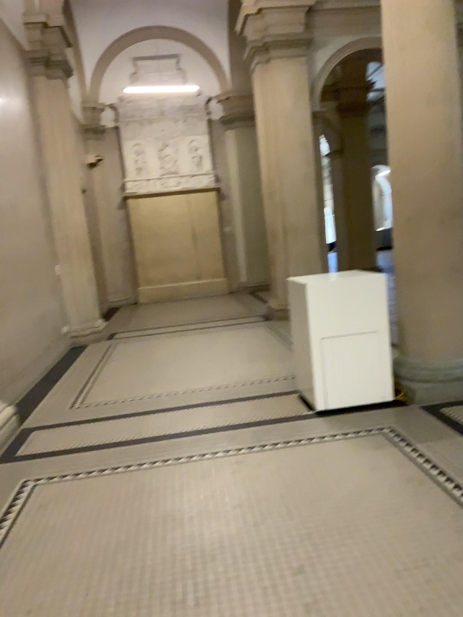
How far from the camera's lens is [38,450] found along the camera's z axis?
12.1ft

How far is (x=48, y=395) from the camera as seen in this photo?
4.93 metres

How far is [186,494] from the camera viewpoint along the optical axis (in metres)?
2.86

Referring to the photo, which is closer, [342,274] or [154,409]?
[342,274]

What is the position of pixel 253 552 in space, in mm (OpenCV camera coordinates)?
(92, 1087, 2270)

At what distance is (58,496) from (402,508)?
1914 mm

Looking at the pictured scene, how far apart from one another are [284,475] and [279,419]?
90 cm

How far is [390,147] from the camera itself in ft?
12.7

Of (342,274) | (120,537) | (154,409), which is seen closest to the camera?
(120,537)

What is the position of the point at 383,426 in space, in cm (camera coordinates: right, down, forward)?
(103, 82, 349)

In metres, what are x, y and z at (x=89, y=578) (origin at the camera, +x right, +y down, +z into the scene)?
(-0.62, 1.17, 2.20)

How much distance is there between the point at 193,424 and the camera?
12.8ft

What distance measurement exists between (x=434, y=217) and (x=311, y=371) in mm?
1467

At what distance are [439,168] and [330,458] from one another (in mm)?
2233

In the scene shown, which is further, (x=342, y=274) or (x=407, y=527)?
(x=342, y=274)

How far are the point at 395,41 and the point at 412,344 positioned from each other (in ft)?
7.41

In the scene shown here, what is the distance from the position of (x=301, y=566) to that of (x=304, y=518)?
0.36 metres

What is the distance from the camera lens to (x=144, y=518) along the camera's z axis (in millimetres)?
2652

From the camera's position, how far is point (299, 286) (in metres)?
3.83

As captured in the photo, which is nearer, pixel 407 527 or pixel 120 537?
pixel 407 527

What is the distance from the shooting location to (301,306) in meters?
3.83

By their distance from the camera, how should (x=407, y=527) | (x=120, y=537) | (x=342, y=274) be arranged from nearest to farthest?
(x=407, y=527), (x=120, y=537), (x=342, y=274)

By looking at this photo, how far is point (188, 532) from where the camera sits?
247 cm
